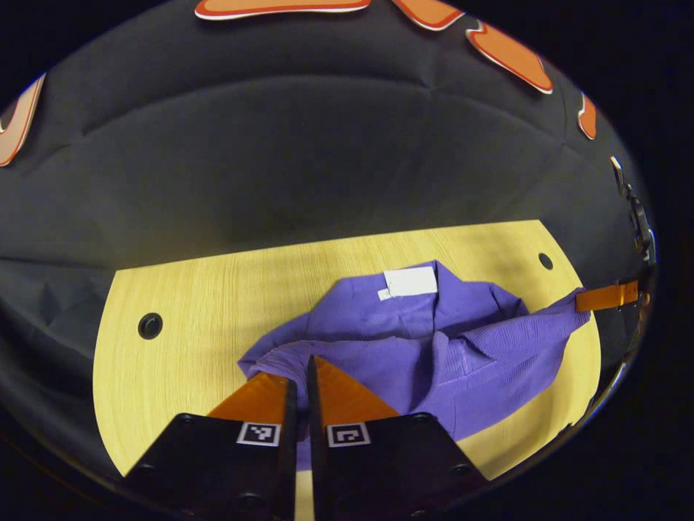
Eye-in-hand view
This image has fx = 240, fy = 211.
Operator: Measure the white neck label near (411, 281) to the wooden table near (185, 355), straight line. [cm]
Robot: 37 centimetres
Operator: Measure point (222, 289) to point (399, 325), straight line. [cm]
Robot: 28 centimetres
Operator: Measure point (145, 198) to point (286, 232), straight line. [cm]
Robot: 22 centimetres
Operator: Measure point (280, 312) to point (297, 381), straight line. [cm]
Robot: 23 centimetres
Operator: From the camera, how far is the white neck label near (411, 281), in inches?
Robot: 14 inches
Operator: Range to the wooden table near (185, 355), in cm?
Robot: 27 centimetres
